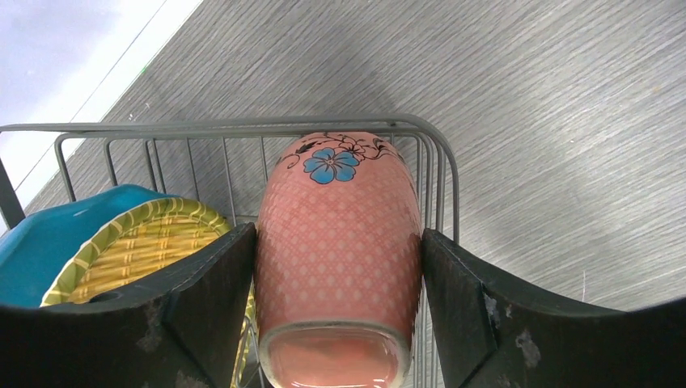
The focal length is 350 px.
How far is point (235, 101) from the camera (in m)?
0.260
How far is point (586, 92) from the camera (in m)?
0.201
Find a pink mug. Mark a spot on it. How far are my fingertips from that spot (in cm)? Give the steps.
Where the fingertips would meet: at (337, 234), depth ≈ 14.9 cm
Pink mug: at (339, 270), depth ≈ 12.6 cm
Forward = object depth - fingertip depth = 12.6 - 14.9 = -2.3 cm
Right of the fingertips ≈ 0.1 cm
Down from the fingertips ≈ 1.0 cm
Distance = √(forward² + right² + down²) = √((-2.3)² + 0.1² + 1.0²) = 2.5 cm
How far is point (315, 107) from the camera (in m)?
0.246
